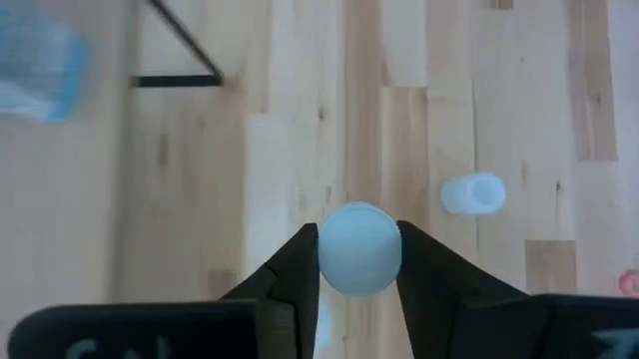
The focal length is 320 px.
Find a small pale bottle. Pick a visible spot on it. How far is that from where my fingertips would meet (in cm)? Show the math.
Where the fingertips would meet: at (352, 240), depth ≈ 11.0 cm
Small pale bottle: at (359, 249), depth ≈ 9.2 cm
Forward = object depth − fingertip depth = 9.2 − 11.0 = -1.8 cm
Right of the fingertips ≈ 0.1 cm
Down from the fingertips ≈ 0.0 cm
Total distance = √(forward² + right² + down²) = √((-1.8)² + 0.1² + 0.0²) = 1.8 cm
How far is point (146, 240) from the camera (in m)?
0.307
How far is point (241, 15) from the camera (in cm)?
32.8
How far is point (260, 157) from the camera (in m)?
0.312
